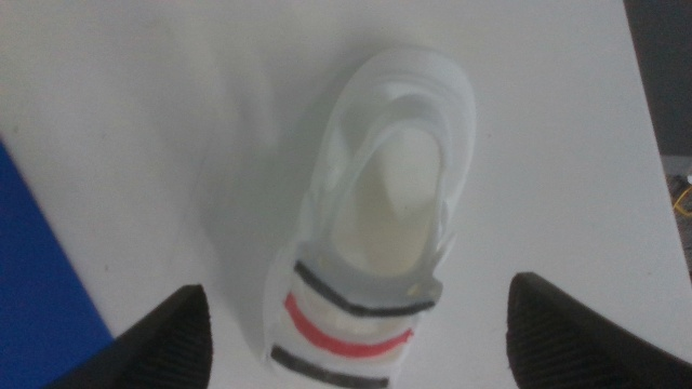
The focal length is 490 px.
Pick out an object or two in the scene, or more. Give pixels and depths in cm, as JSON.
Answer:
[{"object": "plain white counter", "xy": [141, 97], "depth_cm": 17.9}, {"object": "small white sandal-like shoe", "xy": [372, 205], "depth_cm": 18.0}, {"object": "flat bright blue mat", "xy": [39, 292], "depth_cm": 20.1}]

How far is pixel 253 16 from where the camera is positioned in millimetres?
168

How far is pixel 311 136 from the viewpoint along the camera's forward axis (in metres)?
0.18

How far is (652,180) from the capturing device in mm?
170

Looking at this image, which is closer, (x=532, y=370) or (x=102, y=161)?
(x=532, y=370)

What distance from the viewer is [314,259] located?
0.17 metres

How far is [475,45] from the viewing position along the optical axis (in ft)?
0.54

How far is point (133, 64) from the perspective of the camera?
17.6 cm

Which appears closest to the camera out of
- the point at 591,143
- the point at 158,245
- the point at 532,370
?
the point at 532,370

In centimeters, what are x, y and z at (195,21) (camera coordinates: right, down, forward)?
(-5.2, -6.0, 17.0)

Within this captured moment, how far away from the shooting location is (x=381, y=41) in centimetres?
16.6

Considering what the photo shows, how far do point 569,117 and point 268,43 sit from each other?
0.347 ft

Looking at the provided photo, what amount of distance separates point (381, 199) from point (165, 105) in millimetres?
86

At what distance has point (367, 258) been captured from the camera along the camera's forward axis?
18.6 centimetres

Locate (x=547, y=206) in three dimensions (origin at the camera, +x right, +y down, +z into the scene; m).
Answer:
(0.072, 0.004, 0.176)

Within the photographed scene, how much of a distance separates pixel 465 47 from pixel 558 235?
7.5 cm

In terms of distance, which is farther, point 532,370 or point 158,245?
point 158,245

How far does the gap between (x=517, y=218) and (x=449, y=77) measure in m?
0.06
